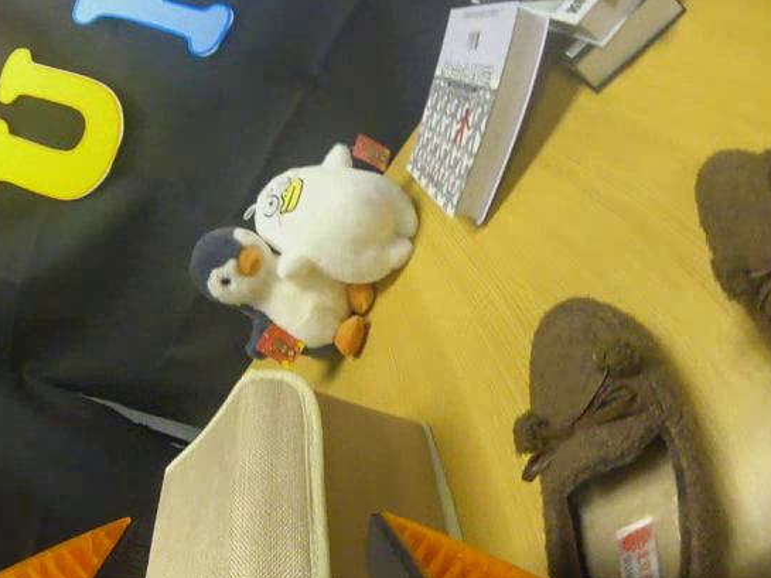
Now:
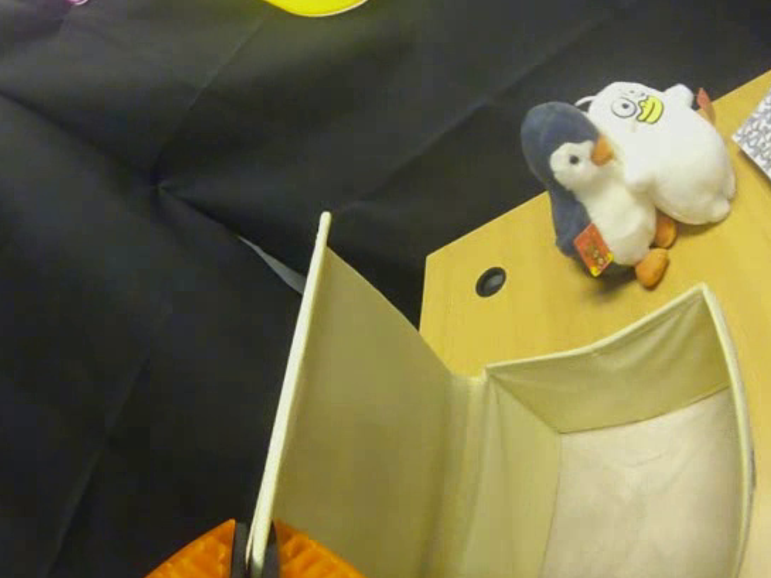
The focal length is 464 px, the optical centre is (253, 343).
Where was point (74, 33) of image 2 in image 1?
out of view
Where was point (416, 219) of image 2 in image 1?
[218, 348]
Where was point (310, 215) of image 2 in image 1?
[140, 369]
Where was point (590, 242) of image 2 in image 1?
[273, 341]
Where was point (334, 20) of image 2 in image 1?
[94, 195]
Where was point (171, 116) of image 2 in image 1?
[9, 308]
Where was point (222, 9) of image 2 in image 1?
[13, 208]
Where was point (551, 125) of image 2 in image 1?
[200, 259]
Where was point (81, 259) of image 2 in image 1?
out of view
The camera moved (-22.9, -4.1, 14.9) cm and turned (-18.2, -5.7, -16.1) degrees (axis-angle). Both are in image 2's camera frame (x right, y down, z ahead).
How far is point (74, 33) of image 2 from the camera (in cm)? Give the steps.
Same point in image 1: out of view, so can't triangulate
Depth by eye ≈ 64.8 cm
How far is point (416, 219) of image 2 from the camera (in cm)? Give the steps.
Same point in image 1: (218, 348)
Lens distortion: too large to triangulate
Depth by eye ≈ 81.1 cm
